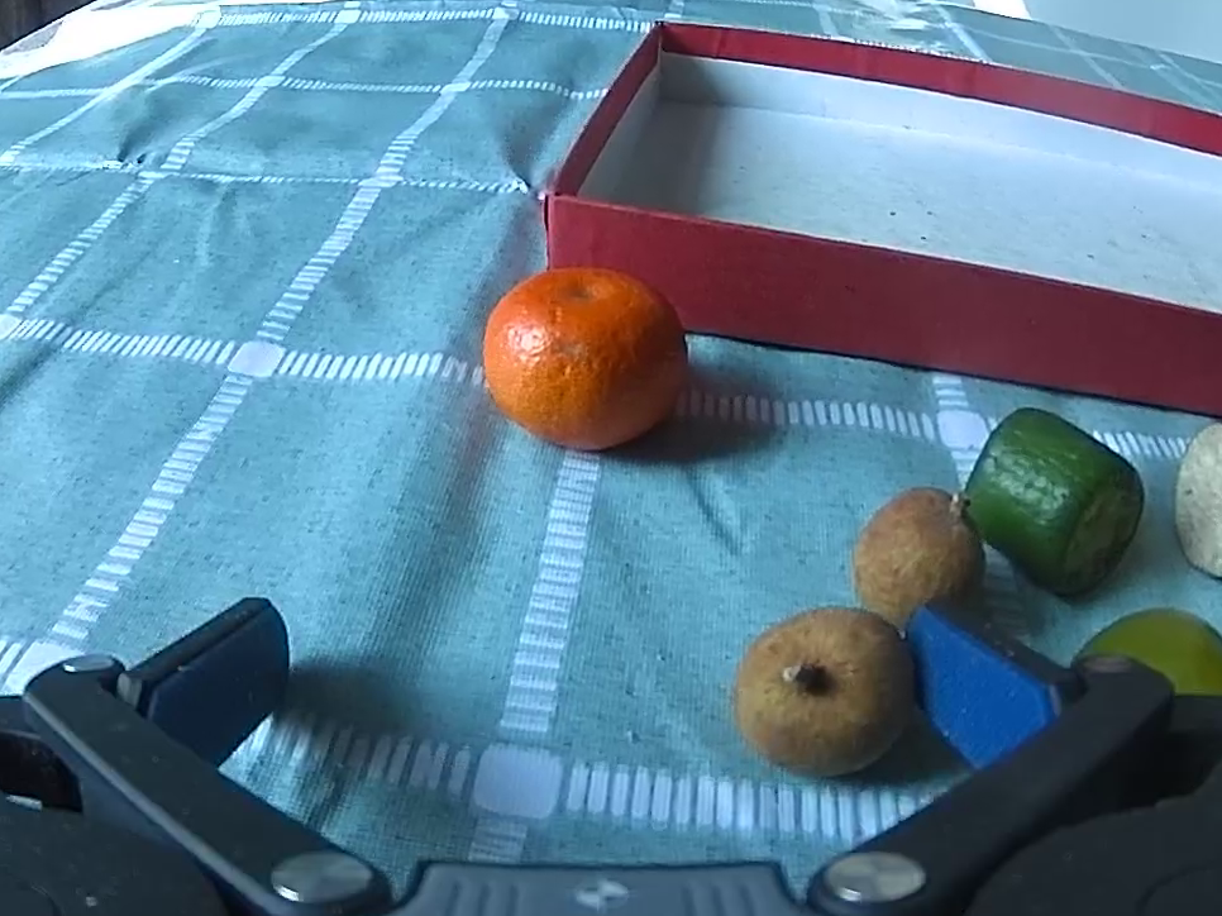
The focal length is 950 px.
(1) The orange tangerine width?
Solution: Best guess: 4.4 cm.
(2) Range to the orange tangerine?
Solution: About 19.4 cm.
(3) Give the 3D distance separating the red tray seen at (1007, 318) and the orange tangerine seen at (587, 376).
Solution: Roughly 10.8 cm in a straight line.
